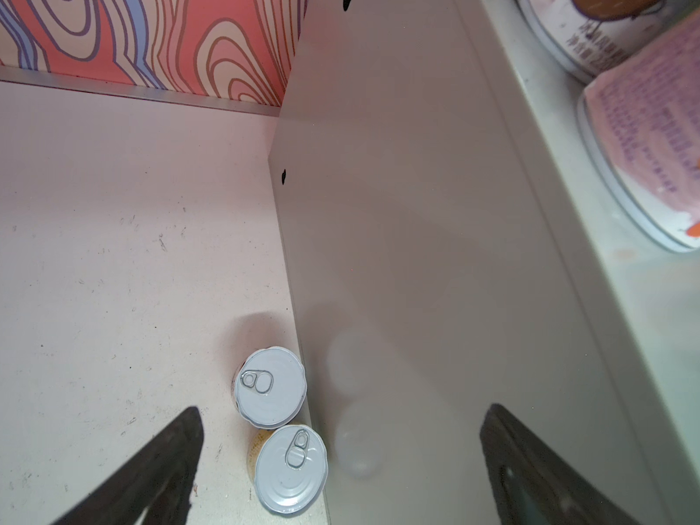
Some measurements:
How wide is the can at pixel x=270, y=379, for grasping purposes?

7.4 centimetres

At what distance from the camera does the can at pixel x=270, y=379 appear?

30.9 centimetres

